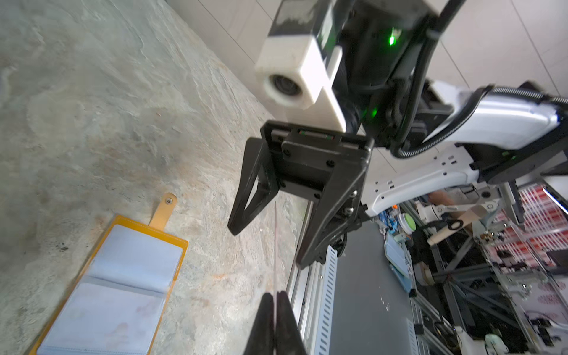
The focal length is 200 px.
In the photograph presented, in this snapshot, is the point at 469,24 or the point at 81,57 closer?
the point at 81,57

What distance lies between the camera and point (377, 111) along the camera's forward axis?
0.218m

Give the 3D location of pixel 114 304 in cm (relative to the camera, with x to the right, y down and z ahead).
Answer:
(-19.0, 12.8, 23.5)

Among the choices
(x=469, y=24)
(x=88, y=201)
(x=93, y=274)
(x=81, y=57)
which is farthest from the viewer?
(x=469, y=24)

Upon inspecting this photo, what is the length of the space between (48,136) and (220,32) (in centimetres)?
57.3

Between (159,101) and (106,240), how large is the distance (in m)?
0.285

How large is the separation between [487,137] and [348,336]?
1.441ft

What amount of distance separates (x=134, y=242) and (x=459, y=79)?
0.827m

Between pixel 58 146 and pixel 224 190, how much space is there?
0.250m

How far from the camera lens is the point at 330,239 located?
168mm

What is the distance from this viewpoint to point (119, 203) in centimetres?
29.1

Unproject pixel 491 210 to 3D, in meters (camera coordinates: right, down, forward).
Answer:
(0.836, 0.074, 0.759)

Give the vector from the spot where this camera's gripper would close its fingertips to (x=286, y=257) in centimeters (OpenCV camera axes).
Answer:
(3.0, 9.4, 35.4)

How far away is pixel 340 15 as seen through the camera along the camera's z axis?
11.3cm

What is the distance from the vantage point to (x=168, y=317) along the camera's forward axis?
270mm

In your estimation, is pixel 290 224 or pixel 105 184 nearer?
pixel 105 184

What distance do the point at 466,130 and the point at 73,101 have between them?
0.564 meters

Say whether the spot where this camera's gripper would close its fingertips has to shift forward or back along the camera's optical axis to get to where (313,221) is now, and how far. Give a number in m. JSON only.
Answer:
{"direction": "forward", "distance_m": 0.047}

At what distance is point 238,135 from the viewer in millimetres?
528

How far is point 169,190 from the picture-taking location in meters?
0.346

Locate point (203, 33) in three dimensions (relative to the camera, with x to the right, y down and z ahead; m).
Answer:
(-0.237, -0.491, 0.667)

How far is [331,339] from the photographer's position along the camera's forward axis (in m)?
0.420

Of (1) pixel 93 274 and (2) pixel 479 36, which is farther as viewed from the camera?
(2) pixel 479 36

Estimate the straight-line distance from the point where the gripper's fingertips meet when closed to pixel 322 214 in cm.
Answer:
6.8

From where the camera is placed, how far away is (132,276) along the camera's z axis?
0.257 metres

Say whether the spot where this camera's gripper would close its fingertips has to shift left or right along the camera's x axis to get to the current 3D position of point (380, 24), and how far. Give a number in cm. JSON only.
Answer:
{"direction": "right", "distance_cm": 8.1}

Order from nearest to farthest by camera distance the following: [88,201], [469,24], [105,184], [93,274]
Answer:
[93,274] → [88,201] → [105,184] → [469,24]
